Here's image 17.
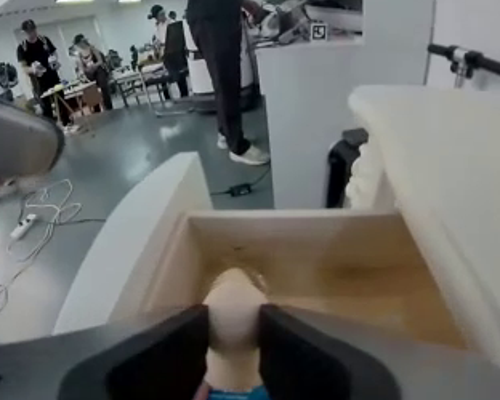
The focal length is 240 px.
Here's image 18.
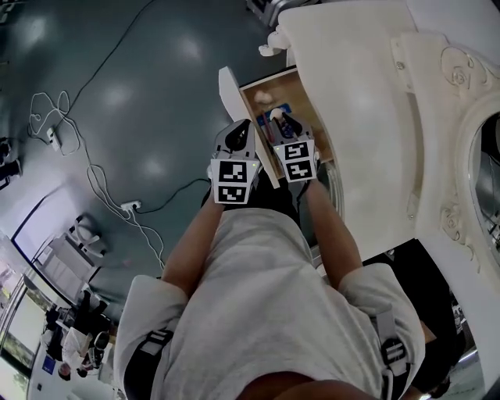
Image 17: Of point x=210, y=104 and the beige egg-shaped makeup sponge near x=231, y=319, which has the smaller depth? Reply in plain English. The beige egg-shaped makeup sponge near x=231, y=319, by the look of it.
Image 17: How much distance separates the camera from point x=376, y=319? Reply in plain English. 194 mm from the camera.
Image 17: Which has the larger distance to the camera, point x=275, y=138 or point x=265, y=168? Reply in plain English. Point x=265, y=168 is the more distant one.
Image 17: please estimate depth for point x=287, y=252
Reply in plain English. The depth is 218 mm.
